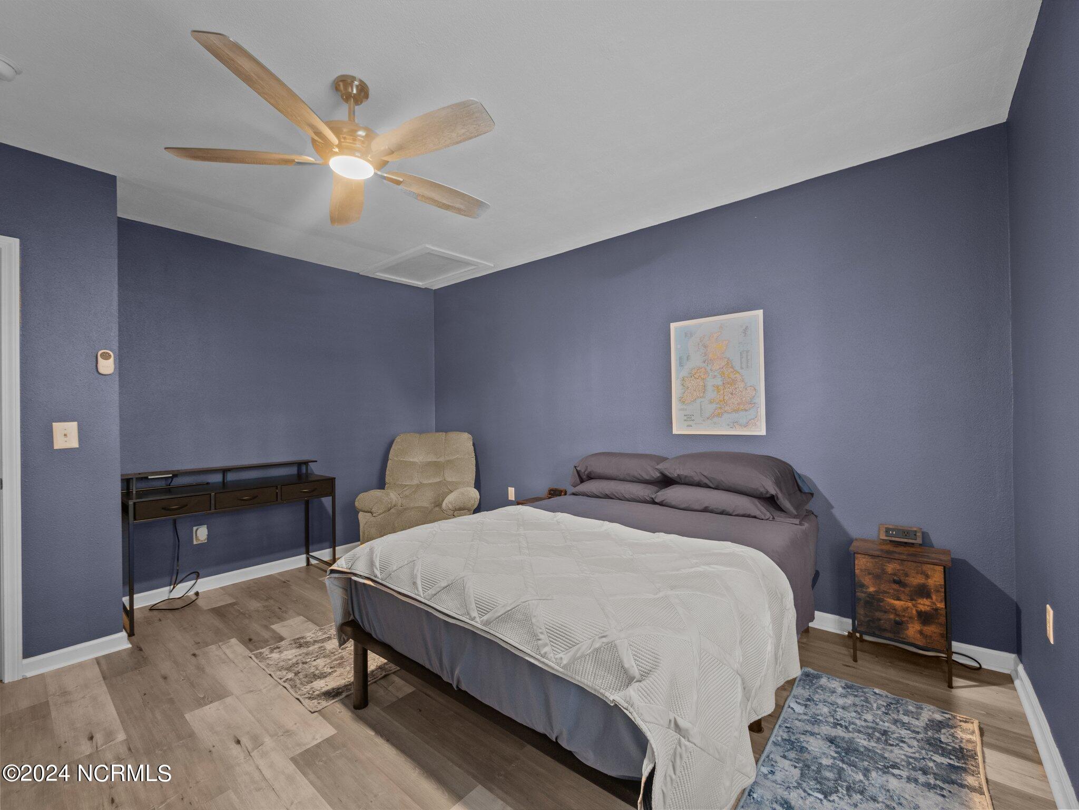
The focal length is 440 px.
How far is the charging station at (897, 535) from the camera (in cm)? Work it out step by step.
Edges: (878, 531), (922, 536)
Real size ≈ 22.1 cm
Size in the image = √((922 − 878)² + (536 − 531)²) = 44 px
Distance from the camera = focal length × real size ÷ size in the image = 440 × 22.1 ÷ 44 = 221.0 cm
